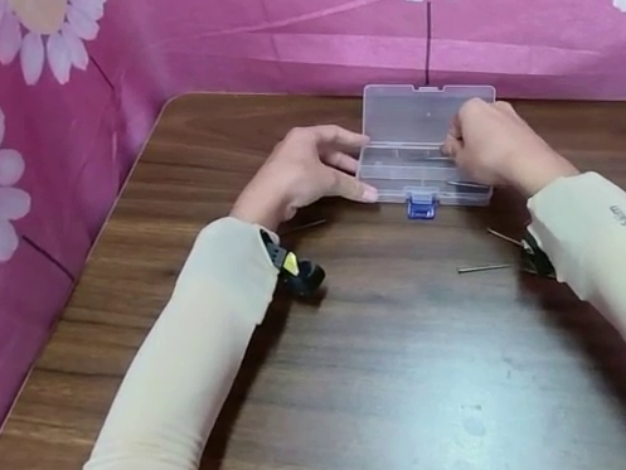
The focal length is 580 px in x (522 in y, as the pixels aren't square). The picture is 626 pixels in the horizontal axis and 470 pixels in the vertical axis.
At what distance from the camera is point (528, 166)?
0.41m

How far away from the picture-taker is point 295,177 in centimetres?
50.7

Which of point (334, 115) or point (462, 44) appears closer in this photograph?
point (462, 44)

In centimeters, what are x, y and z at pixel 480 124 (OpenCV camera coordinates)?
(14.0, -10.2, 46.7)

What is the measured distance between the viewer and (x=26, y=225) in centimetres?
50.7

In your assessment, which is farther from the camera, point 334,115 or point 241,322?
point 334,115

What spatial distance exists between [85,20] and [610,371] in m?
0.60

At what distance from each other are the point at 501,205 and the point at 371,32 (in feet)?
0.78

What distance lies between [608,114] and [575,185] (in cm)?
26.4

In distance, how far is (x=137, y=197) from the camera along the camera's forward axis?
66.1cm

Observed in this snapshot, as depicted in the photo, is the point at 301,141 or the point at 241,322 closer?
the point at 241,322

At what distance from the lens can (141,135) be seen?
0.71 m

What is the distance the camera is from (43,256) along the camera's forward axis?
0.54 metres

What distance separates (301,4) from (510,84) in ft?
0.80

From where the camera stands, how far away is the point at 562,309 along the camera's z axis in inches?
19.67

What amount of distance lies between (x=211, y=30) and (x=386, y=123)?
228 mm

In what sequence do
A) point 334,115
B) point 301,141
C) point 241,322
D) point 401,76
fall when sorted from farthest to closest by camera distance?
point 334,115 → point 401,76 → point 301,141 → point 241,322

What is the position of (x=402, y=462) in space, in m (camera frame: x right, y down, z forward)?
(0.069, 0.189, 0.463)

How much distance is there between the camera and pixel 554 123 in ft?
1.96

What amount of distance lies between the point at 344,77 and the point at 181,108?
8.45 inches

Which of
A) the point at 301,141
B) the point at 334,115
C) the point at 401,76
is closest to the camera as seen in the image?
the point at 301,141

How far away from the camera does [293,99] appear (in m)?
0.70

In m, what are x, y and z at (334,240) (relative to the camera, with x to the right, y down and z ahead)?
(0.022, 0.006, 0.581)
